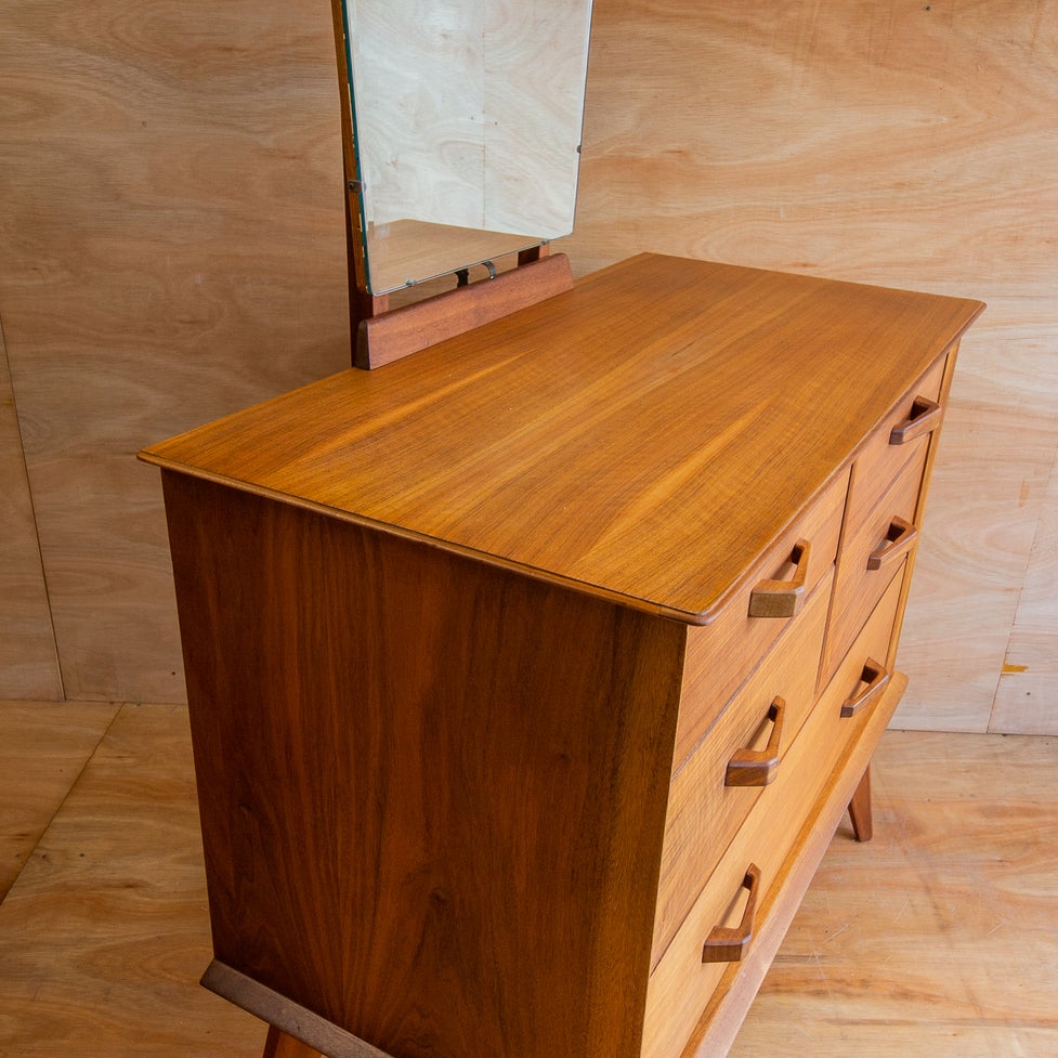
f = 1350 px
<question>How far from the camera would you say the walnut side panel is?</question>
<answer>Close to 3.8 feet.</answer>
<question>How far does the table top surface lie from the point of view of this shot?</question>
<answer>Maybe 4.1 feet.</answer>
<question>What is the depth value of point (982, 887)?</question>
<answer>Roughly 6.9 feet from the viewpoint.</answer>
